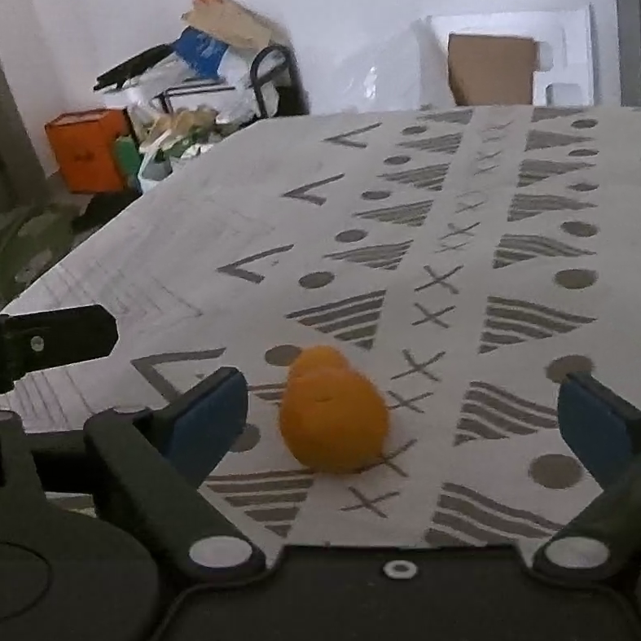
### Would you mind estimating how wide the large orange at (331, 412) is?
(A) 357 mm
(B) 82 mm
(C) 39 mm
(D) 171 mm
C

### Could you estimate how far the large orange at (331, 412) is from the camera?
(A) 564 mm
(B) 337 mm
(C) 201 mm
C

